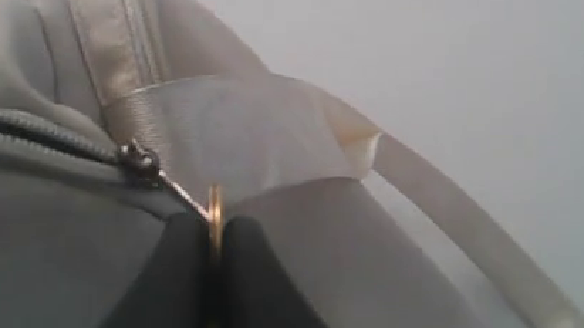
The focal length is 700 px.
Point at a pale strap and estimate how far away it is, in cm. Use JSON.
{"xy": [459, 226], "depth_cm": 31.6}
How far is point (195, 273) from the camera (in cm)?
9.7
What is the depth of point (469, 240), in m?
0.313
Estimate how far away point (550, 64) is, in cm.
35.4
